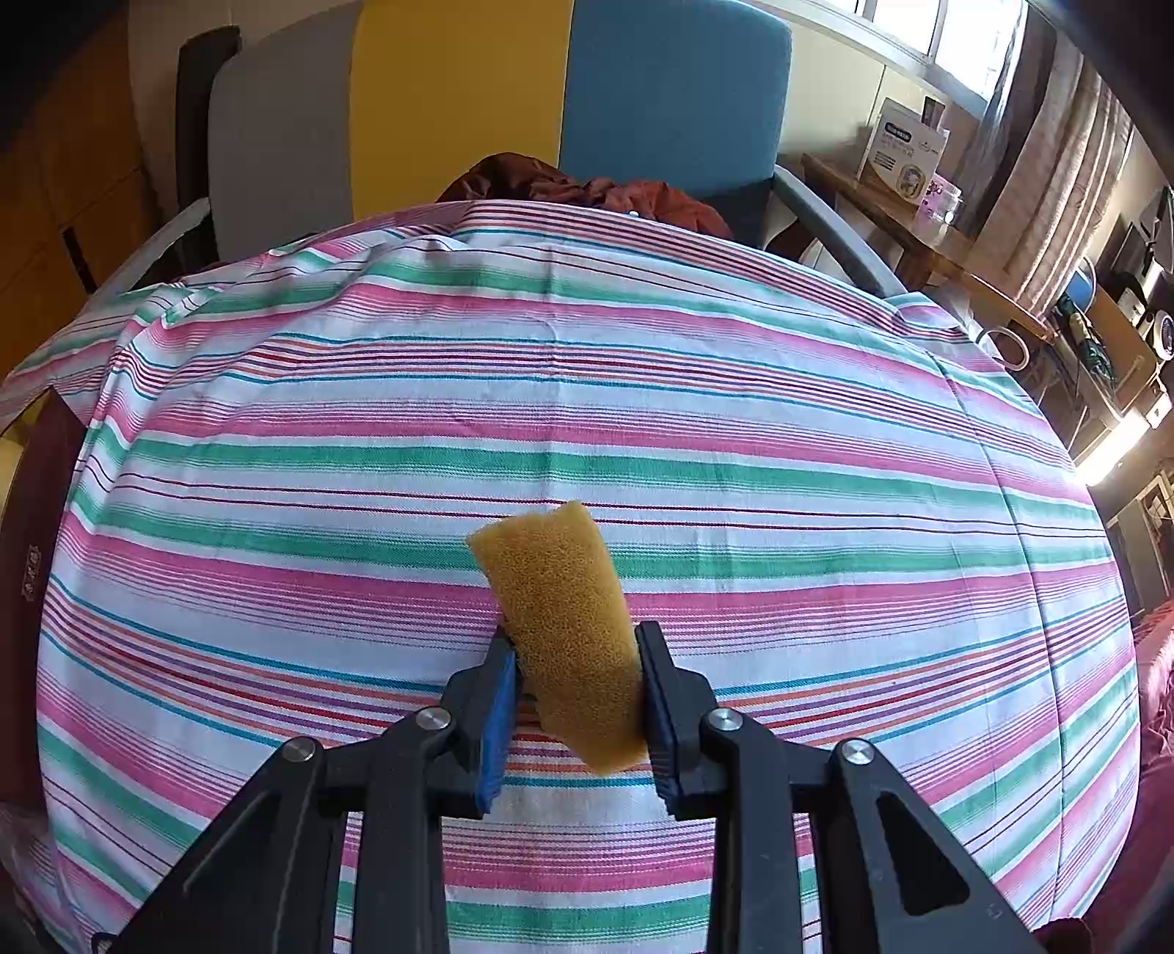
the yellow sponge observed depth - 111 mm.
width across the yellow sponge - 29 mm.
